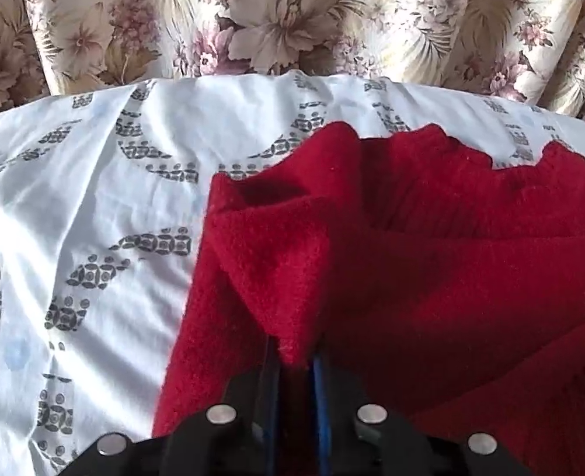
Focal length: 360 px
how much further back is the red knitted garment at x=497, y=265 compared to pixel x=400, y=364
1. 0.08 m 2. 0.03 m 3. 0.05 m 4. 0.02 m
2
Camera-wise, the white patterned sheet at x=18, y=230 or pixel x=247, y=431, which is closer?
1. the white patterned sheet at x=18, y=230 2. pixel x=247, y=431
2
Could you estimate how far pixel x=383, y=198 is from the camera?
1. 0.08 m 2. 0.18 m
2
So how far away from us is pixel x=119, y=164 in this picture?
1. 0.04 m 2. 0.46 m 3. 0.21 m 4. 0.10 m
3
how far the white patterned sheet at x=18, y=230 from the red knitted garment at x=497, y=265
1. 0.15 m 2. 0.26 m
2
How far is pixel x=383, y=198 away from pixel x=247, y=431?
1. 0.34 m 2. 0.14 m 3. 0.22 m
2
